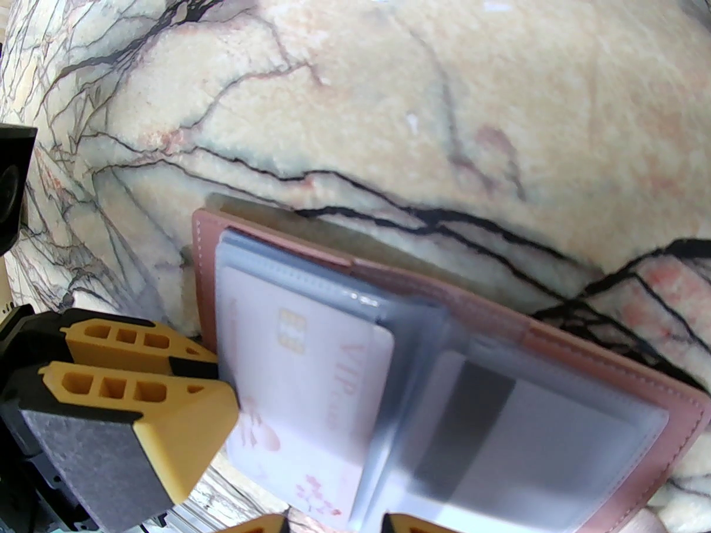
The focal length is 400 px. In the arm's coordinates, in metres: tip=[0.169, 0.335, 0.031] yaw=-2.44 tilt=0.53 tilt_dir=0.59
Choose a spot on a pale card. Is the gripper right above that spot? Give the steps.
Pale card: pixel (305, 383)
Going straight down, the gripper lands at: (378, 459)
Gap right in the image: about -0.024 m
Gap up in the image: about 0.019 m
Image right, in the arm's axes = (cos(yaw), sin(yaw)) = (cos(-2.44), sin(-2.44)) = (-0.764, -0.645)
Image up, in the arm's axes = (-sin(yaw), cos(yaw)) = (0.645, -0.764)
Move = gap right * image right + gap up * image up = -0.024 * (-0.764, -0.645) + 0.019 * (0.645, -0.764) = (0.031, 0.001) m
New position = tip + move = (0.169, 0.335) + (0.031, 0.001) = (0.200, 0.336) m
Distance to move = sqrt(0.031^2 + 0.001^2) = 0.031 m
Lined up (within 0.02 m)? 0.031 >= 0.02, so no
